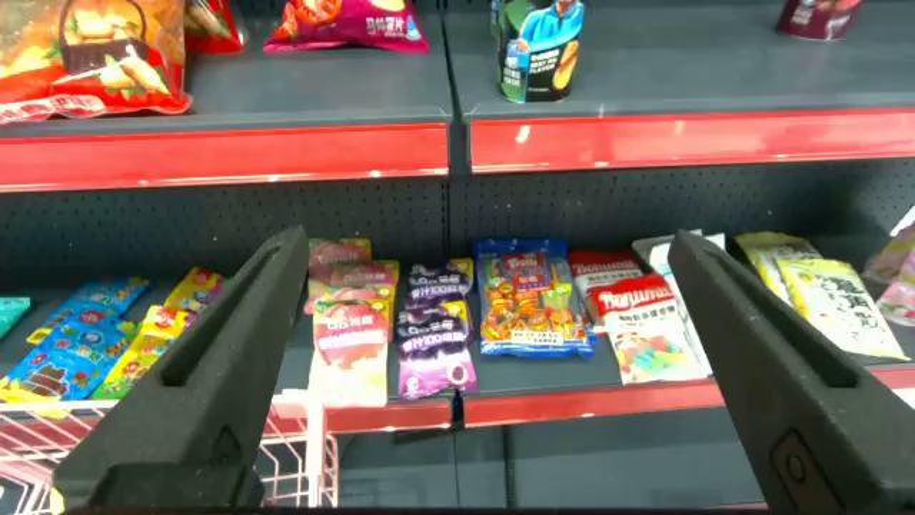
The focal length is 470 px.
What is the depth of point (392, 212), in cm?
76.4
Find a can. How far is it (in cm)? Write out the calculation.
Location: (538, 27)
Opposite edges: (498, 51), (578, 51)
Apparent span = 578 - 498 = 80 px
Real span ~ 6.1 cm
Depth = focal length * real span / apparent span = 470 * 6.1 / 80 = 35.8 cm
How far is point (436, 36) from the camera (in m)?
0.50
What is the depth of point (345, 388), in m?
0.63
